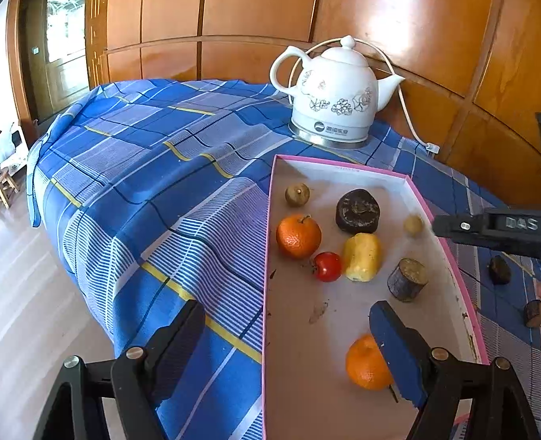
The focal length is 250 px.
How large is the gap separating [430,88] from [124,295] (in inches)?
24.61

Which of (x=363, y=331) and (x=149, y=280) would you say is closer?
(x=363, y=331)

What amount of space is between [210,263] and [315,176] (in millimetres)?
182

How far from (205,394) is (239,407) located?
1.03 inches

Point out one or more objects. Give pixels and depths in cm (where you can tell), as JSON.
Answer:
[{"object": "dark brown fruit", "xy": [358, 211], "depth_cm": 23.7}, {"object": "red tomato", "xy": [327, 266], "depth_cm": 19.0}, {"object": "small tan fruit", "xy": [412, 223], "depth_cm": 23.6}, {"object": "yellow fruit", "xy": [362, 256], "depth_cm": 19.5}, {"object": "brown stub", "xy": [408, 279], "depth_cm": 17.7}, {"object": "pink-rimmed white tray", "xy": [270, 276]}]

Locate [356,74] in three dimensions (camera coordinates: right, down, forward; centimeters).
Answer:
(13.0, -23.4, 32.0)

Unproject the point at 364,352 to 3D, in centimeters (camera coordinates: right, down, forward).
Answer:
(5.9, 8.4, 13.0)

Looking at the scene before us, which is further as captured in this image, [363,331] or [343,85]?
[343,85]

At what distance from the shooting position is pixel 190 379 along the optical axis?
138 millimetres

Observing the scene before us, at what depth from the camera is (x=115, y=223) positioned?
23.4 cm

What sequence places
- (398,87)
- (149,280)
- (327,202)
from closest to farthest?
(149,280) < (327,202) < (398,87)

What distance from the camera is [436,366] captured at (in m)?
0.055

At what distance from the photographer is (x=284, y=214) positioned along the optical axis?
0.839 ft

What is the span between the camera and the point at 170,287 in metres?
0.189

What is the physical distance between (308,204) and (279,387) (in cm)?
19.2

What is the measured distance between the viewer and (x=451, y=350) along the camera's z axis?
6.00 inches

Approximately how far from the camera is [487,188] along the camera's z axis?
1.355 feet

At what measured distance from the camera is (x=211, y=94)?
58.2 centimetres
